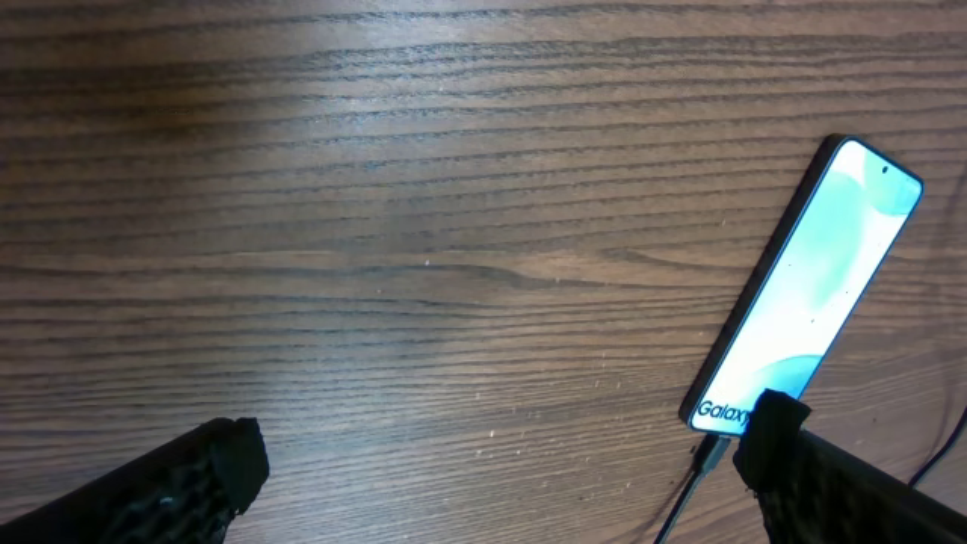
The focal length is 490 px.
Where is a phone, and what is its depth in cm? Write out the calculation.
Pixel: (857, 194)
Endpoints: (713, 431), (881, 154)
Size in the image = sqrt((881 - 713)^2 + (431 - 154)^2) = 324 px
True size: about 15.7 cm
Depth = focal length * true size / size in the image = 490 * 15.7 / 324 = 23.7 cm
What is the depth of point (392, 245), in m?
0.168
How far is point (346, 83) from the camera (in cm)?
14.5
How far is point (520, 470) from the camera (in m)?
0.230
